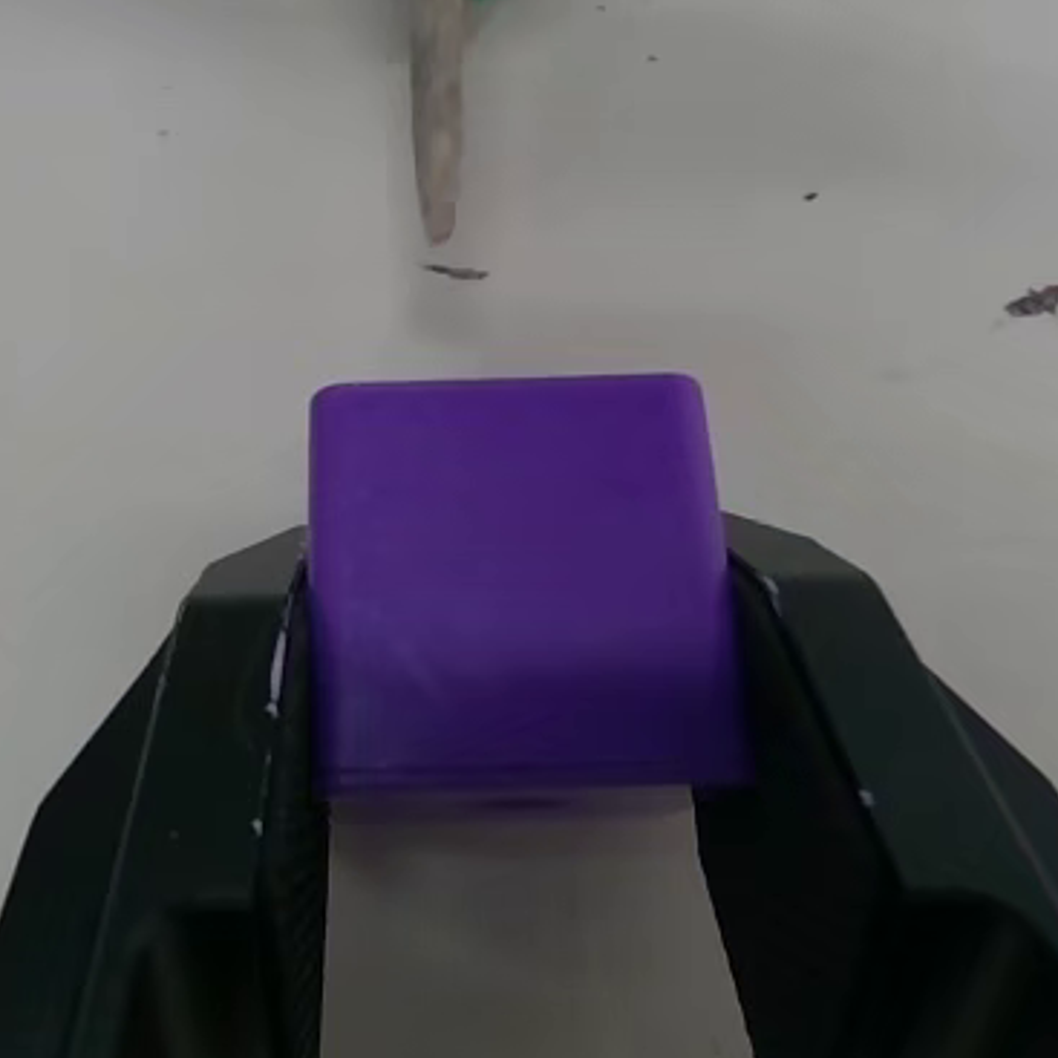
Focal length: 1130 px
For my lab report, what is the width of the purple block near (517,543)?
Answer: Maybe 28mm.
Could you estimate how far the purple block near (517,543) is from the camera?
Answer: Roughly 76mm.
